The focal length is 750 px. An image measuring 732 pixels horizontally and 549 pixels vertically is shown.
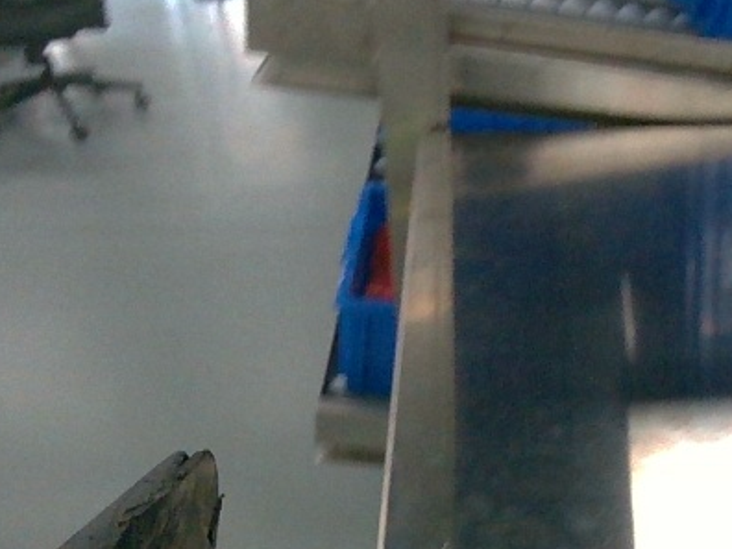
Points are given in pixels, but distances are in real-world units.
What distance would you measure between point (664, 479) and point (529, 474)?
6.3 centimetres

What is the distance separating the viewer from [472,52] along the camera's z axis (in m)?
0.694

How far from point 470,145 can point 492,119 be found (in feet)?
0.233

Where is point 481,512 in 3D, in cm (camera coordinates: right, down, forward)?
(5.0, 10.4, 31.6)

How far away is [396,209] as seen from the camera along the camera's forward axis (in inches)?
30.05

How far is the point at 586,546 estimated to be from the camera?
296 mm

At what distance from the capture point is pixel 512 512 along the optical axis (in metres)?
0.315

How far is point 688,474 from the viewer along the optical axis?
0.330 meters

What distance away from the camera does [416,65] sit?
690mm

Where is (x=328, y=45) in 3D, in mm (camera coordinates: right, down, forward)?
(-35, -222, 733)

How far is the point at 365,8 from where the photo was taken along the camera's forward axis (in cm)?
70.4

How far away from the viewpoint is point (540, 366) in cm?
40.5

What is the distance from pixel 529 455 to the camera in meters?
0.345

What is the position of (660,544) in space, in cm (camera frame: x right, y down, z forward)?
(12.5, 11.5, 29.9)
